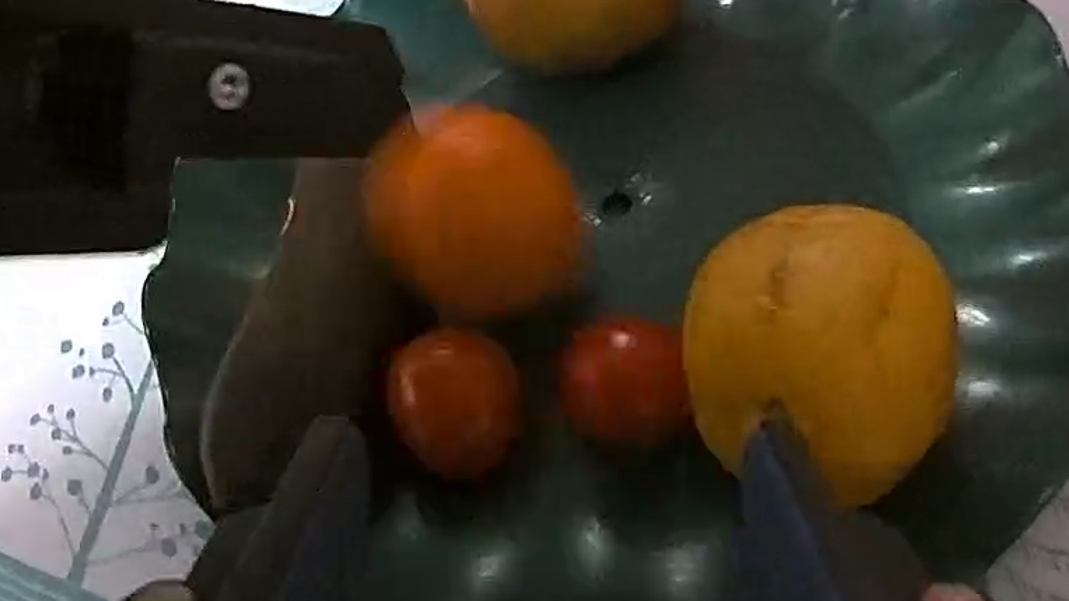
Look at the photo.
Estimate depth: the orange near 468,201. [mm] 166 millimeters
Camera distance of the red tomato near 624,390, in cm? 15.9 centimeters
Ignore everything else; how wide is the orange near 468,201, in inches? 1.7 inches
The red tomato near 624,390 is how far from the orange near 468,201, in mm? 47 millimeters
